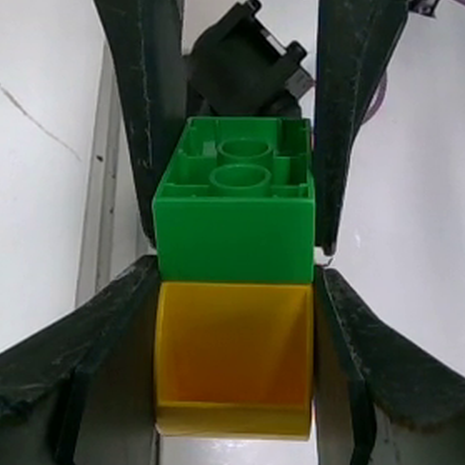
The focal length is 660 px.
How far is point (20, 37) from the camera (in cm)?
57.4
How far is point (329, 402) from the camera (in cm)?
10.8
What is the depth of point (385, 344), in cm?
9.6
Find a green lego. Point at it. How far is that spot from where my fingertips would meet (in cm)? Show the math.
Where the fingertips would meet: at (236, 279), depth ≈ 14.9 cm
Green lego: at (235, 199), depth ≈ 12.7 cm
Forward = object depth - fingertip depth = 12.7 - 14.9 = -2.2 cm
Right of the fingertips ≈ 0.1 cm
Down from the fingertips ≈ -1.8 cm
Straight-line distance = √(forward² + right² + down²) = √((-2.2)² + 0.1² + (-1.8)²) = 2.8 cm
